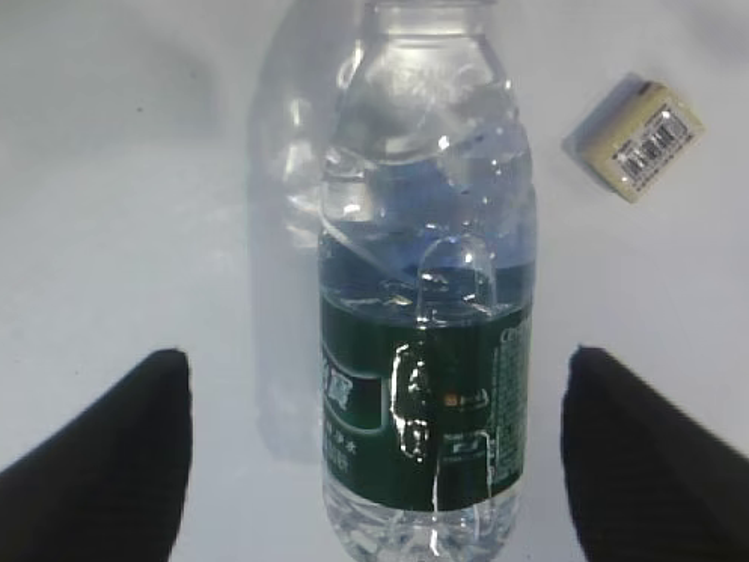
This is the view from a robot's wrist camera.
<question>How far should the end effector advance along its axis to be level with the bottle? Roughly is fine.</question>
<answer>0.06 m</answer>
<question>The green label: nearer than 0.09 m to the end effector's fingertips? (Y/N)</question>
<answer>Y</answer>
<question>Does the end effector need a leftward or rightward shift to align with the bottle?</question>
<answer>Right</answer>
